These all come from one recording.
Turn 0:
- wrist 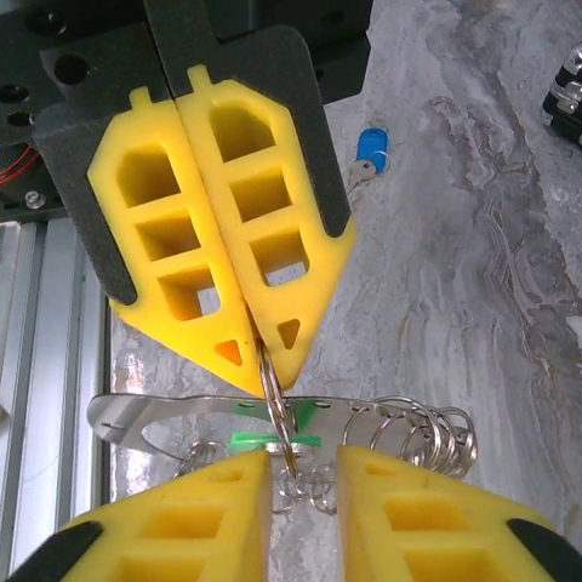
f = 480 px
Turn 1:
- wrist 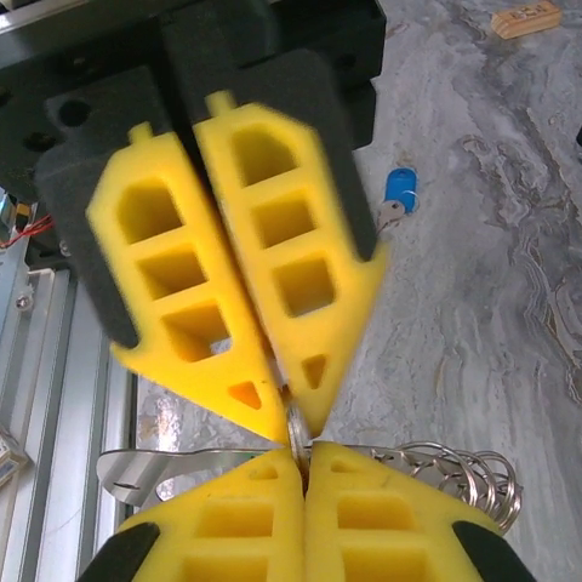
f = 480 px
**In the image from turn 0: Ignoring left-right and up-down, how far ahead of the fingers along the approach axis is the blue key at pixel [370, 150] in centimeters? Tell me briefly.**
30.7 cm from the fingertips.

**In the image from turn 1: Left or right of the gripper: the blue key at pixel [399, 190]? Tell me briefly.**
Going by the photo, right.

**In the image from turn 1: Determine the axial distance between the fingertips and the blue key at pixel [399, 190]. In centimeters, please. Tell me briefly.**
Around 29.0 cm to go.

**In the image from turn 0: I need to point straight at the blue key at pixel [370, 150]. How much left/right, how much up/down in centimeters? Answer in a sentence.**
Slide 5.4 cm to the right and 1.5 cm up.

